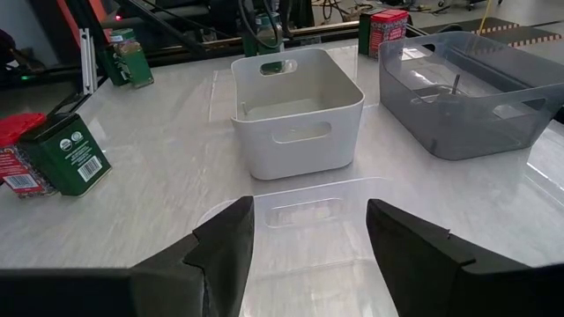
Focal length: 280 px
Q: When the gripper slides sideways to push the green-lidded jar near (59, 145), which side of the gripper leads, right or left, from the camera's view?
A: left
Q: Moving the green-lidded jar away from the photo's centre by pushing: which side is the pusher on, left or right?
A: right
